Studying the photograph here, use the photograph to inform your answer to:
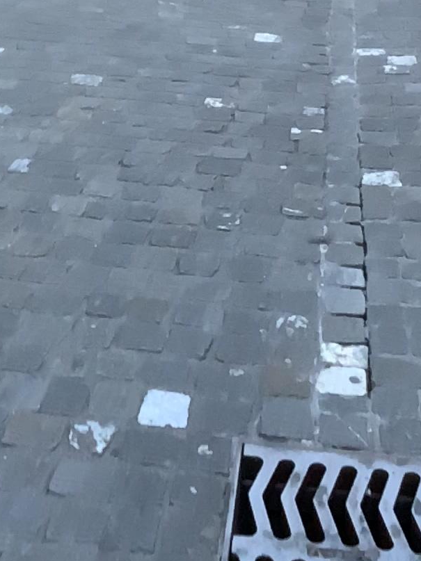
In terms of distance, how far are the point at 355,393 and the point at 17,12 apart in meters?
2.61

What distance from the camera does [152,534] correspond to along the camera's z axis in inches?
73.7

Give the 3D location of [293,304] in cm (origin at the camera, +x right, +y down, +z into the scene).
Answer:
(18, 5, 250)

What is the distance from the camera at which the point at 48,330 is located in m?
2.35

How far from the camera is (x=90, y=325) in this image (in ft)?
7.80

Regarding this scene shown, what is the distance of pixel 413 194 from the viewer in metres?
3.00

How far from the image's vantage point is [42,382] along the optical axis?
7.20 feet

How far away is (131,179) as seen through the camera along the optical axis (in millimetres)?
3013

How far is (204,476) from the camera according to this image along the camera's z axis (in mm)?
2005

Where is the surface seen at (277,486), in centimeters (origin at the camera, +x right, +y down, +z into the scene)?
(12, 37, 206)

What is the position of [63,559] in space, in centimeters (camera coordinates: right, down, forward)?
(-23, 43, 181)

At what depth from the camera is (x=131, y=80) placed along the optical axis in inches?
145

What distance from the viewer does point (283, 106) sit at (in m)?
3.56
